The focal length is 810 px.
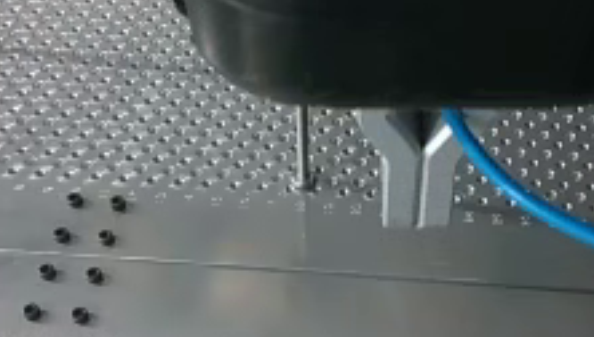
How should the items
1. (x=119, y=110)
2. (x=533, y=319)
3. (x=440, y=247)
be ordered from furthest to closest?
1. (x=119, y=110)
2. (x=440, y=247)
3. (x=533, y=319)

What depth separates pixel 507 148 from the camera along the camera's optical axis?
0.612 metres

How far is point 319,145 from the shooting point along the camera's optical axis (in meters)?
0.618

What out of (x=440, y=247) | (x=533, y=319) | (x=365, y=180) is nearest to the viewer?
(x=533, y=319)

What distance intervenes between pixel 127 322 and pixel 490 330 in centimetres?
23.0

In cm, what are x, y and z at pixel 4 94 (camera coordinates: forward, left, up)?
(66.2, 23.1, 5.8)

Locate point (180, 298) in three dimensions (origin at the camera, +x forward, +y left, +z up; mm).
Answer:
(533, 75, -84)

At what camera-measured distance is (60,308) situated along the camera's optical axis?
0.530 m

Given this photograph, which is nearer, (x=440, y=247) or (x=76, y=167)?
(x=440, y=247)

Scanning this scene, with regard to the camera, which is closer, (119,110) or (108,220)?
(108,220)

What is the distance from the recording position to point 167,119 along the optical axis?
0.641 meters

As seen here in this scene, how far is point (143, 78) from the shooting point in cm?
67.2

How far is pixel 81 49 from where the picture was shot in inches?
27.45

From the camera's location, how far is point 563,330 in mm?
507

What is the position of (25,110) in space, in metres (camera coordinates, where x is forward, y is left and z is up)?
(0.650, 0.210, 0.045)

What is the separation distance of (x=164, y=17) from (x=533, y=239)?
37.5 cm

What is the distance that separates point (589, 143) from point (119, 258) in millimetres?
358

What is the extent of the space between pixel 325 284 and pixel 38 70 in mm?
313

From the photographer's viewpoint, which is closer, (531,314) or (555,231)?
(531,314)

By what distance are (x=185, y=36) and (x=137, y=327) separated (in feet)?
0.937

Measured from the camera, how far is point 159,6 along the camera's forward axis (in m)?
0.734

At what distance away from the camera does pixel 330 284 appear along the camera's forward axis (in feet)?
1.758

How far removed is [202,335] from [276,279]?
6.1 centimetres
